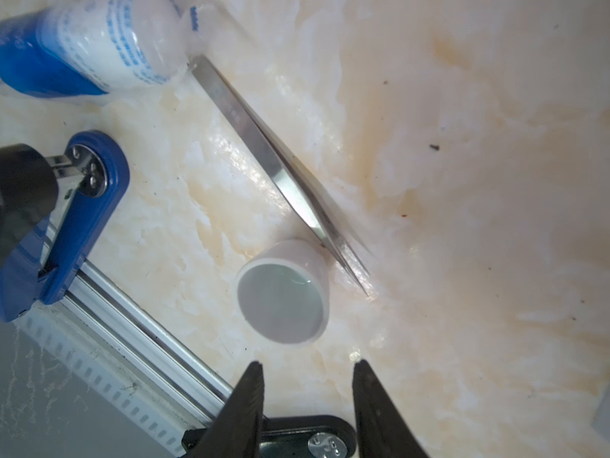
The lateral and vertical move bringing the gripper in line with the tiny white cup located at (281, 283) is 1.0 cm to the left and 1.0 cm up.
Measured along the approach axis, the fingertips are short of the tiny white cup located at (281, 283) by 3.8 cm.
